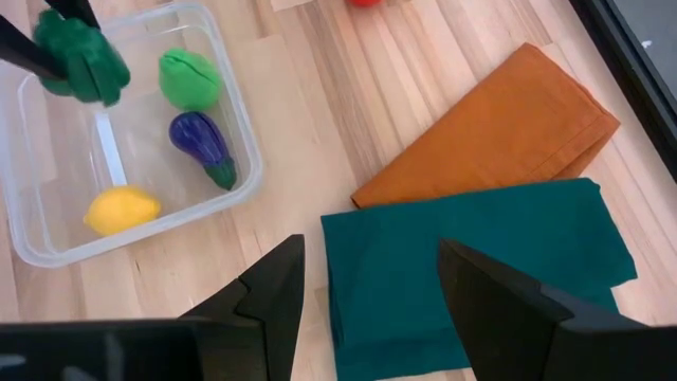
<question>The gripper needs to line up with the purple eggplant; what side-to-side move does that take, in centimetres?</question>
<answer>About 12.3 centimeters to the left.</answer>
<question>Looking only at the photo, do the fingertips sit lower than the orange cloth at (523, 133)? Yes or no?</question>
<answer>Yes.</answer>
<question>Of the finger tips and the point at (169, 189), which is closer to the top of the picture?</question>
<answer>The point at (169, 189) is nearer the top of the picture than the finger tips.</answer>
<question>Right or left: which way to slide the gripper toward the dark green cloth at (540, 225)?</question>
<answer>Should be right.</answer>
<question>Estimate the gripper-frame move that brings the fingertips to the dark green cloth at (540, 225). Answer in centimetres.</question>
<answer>You'd move 15.7 centimeters to the right, 6.7 centimeters down and 15.8 centimeters forward.</answer>
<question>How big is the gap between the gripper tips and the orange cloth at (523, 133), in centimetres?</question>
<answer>26.5 centimeters away.</answer>
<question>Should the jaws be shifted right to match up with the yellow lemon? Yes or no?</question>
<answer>No.</answer>
